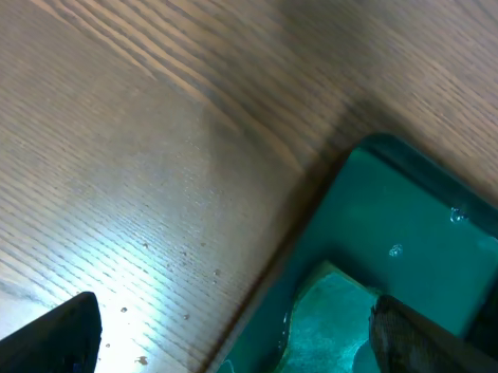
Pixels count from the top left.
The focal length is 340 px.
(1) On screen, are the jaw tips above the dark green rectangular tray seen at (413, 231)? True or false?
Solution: false
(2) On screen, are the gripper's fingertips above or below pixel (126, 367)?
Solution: above
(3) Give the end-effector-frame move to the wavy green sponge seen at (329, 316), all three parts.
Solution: 7 cm to the right, 12 cm down, 11 cm forward
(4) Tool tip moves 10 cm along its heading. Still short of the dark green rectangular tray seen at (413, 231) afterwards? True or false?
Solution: true
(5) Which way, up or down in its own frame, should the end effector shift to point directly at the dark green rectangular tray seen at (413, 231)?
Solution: down
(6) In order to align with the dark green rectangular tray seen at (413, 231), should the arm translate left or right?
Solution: right
